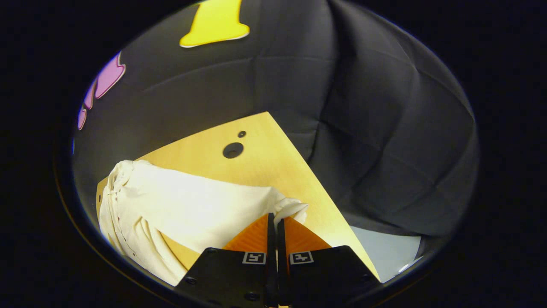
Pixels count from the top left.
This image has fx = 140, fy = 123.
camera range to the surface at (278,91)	371 mm
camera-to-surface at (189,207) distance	190 mm
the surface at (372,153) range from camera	385 mm
